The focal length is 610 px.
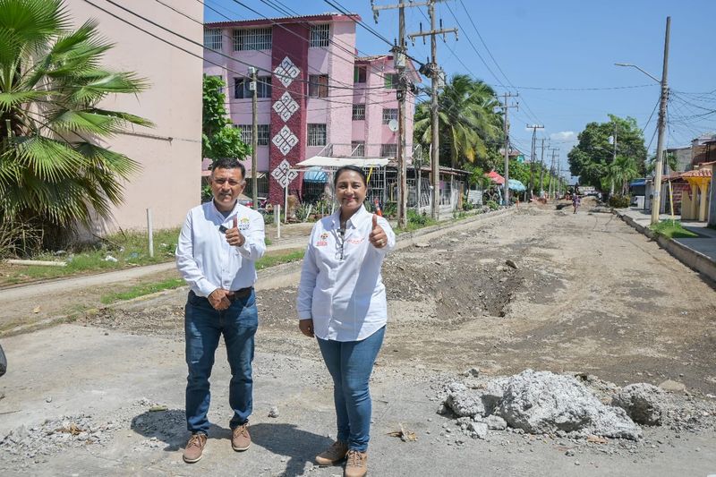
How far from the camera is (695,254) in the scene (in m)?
16.1

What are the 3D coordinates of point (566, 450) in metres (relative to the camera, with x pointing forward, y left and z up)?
(3.93, -1.33, -1.36)

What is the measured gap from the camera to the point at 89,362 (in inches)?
231

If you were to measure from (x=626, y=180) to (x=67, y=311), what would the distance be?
70.2m

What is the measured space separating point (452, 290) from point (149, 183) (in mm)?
9200

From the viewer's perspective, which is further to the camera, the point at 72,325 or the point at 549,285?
the point at 549,285

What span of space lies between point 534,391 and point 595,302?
704 centimetres

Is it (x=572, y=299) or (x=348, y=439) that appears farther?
(x=572, y=299)

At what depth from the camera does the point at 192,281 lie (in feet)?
11.9

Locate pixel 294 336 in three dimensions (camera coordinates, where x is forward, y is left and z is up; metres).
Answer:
(7.74, 0.80, -1.23)

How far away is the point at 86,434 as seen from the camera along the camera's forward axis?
3992 mm

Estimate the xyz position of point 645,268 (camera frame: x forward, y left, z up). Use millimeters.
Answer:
(15203, -7137, -733)

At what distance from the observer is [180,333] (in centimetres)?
735

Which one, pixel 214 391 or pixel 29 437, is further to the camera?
pixel 214 391

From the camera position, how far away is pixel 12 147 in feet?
34.6

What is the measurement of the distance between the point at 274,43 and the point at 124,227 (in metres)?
22.9

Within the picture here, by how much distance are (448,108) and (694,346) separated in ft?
124

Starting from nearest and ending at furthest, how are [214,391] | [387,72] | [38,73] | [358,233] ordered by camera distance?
[358,233]
[214,391]
[38,73]
[387,72]

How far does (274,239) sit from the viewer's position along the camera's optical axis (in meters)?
19.6

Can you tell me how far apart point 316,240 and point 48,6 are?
30.6 feet

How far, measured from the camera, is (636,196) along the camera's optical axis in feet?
202

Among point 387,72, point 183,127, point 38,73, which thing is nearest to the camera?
point 38,73

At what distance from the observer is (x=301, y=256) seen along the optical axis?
46.6 feet
